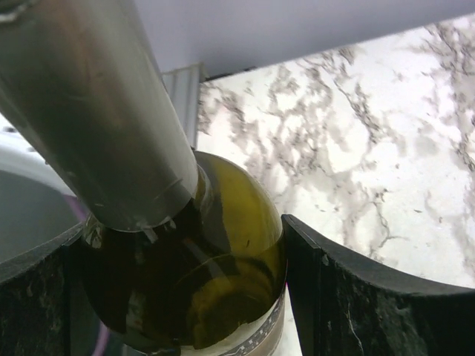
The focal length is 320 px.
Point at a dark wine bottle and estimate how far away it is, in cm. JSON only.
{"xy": [184, 278], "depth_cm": 9.5}
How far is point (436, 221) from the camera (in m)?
0.304
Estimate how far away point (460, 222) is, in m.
0.296
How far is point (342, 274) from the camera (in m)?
0.079
